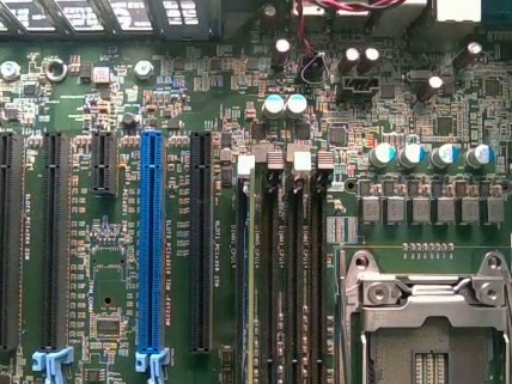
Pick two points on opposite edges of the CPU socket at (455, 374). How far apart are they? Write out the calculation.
True size: about 6.1 cm
Edges: (362, 377), (509, 373)
Apparent size = sqrt((509 - 362)^2 + (377 - 373)^2) = 147 px
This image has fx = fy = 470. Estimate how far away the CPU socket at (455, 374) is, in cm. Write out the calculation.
Depth = focal length * true size / apparent size = 470 * 6.1 / 147 = 19.5 cm
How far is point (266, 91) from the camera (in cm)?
20.3
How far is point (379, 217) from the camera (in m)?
0.196
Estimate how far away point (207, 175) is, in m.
0.195
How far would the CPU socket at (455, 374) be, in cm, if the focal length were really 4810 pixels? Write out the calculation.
Depth = focal length * true size / apparent size = 4810 * 6.1 / 147 = 199.6 cm
